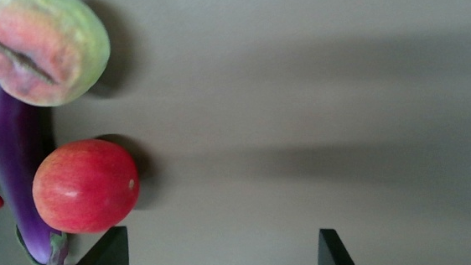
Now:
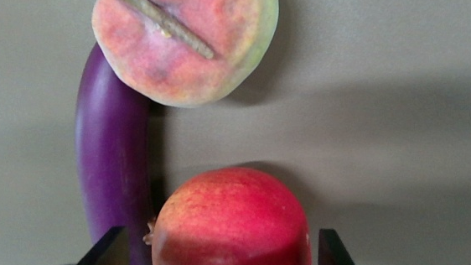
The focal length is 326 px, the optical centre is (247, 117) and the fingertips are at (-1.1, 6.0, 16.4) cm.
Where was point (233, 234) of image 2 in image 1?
[74, 179]
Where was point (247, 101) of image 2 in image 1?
[104, 95]
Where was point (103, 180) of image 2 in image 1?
[3, 146]
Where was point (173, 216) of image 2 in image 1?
[42, 169]
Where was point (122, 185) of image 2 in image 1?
[18, 149]
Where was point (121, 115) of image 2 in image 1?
[10, 107]
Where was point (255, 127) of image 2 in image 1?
[109, 112]
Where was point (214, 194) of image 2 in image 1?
[69, 157]
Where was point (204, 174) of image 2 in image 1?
[68, 144]
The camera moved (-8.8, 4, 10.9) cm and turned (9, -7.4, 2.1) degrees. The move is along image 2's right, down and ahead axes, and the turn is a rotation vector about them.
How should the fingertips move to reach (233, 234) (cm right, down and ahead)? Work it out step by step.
Match in image 1: (74, 179)
Lens distortion: small
With the camera's turn undone = (74, 179) rotated by (-9, 7.4, -2.1) degrees = (122, 234)
Disparity in x = 122 - 233 = -111 px
Pixels from centre = 122 - 247 = -125 px
Depth = (focal length * move right - pixels from centre * move ahead) / disparity = (326 * (-8.8) - (-125) * 10.9) / (-111) = (-2868.8 - (-1362.5)) / (-111) = -1506.3 / (-111) = 13.6 cm
Right of the camera = (x - centre x) * depth / focal length = (233 - 247) * 13.6 / 326 = -0.6 cm
Down from the camera = (y - centre y) * depth / focal length = (234 - 117) * 13.6 / 326 = 4.9 cm
Offset = (right, down, depth) - fingertips = (-0.6, 4.9, 13.6) - (-1.1, 6.0, 16.4) = (0.5, -1.1, -2.8) cm
Would the fingertips close on that exact spot? maybe
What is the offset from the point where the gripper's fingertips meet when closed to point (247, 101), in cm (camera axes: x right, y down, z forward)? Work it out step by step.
Match in image 1: (104, 95)
Lens distortion: small
With the camera's turn undone = (104, 95) rotated by (-9, 7.4, -2.1) degrees = (152, 151)
Disparity in x = 152 - 247 = -95 px
Pixels from centre = 152 - 247 = -95 px
Depth = (focal length * move right - pixels from centre * move ahead) / disparity = (326 * (-8.8) - (-95) * 10.9) / (-95) = (-2868.8 - (-1035.5)) / (-95) = -1833.3 / (-95) = 19.3 cm
Right of the camera = (x - centre x) * depth / focal length = (247 - 247) * 19.3 / 326 = 0.0 cm
Down from the camera = (y - centre y) * depth / focal length = (101 - 117) * 19.3 / 326 = -0.9 cm
Offset = (right, down, depth) - fingertips = (0.0, -0.9, 19.3) - (-1.1, 6.0, 16.4) = (1.1, -6.9, 2.9) cm
Would the fingertips close on that exact spot? no
